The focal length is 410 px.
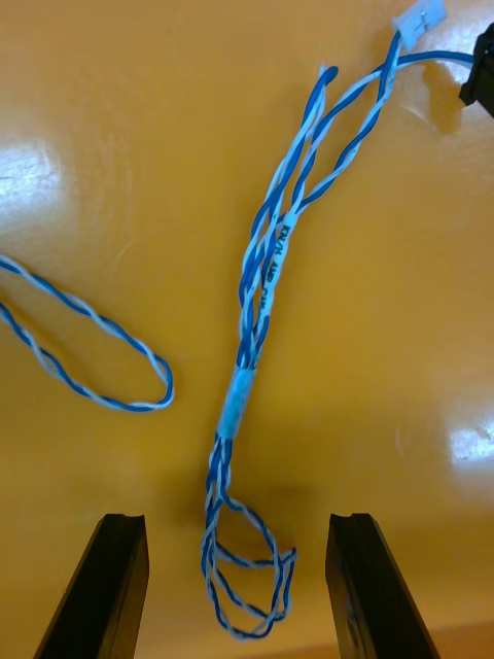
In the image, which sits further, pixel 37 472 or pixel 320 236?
pixel 37 472

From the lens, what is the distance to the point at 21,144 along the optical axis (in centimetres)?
8.6

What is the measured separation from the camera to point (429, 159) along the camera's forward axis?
8.7cm

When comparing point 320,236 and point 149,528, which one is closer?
point 320,236

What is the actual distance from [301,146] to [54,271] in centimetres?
6.3

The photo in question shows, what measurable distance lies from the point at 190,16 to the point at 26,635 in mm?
190

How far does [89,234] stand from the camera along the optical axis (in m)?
0.092

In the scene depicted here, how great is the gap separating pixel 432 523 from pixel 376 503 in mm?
19

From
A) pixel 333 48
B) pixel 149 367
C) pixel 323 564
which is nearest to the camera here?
pixel 333 48

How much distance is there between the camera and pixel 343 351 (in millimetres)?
102

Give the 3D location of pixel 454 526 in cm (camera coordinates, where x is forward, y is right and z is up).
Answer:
(12.0, 6.5, -5.9)

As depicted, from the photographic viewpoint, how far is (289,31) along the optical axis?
7.9cm

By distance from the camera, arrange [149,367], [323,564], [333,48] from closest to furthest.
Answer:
[333,48] < [149,367] < [323,564]

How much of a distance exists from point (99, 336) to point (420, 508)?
10.3 centimetres

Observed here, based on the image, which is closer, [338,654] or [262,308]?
[262,308]

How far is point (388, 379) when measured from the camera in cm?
10.4

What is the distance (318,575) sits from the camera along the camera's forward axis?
0.127 meters

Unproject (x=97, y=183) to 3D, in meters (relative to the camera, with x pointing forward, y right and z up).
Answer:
(0.089, -0.031, 0.032)

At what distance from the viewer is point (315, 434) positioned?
0.360 feet

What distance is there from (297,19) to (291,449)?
0.099 metres

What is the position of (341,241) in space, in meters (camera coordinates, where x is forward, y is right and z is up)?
(0.093, 0.024, 0.020)

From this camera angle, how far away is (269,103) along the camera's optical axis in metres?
0.084

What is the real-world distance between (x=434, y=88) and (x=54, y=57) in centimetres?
7.8
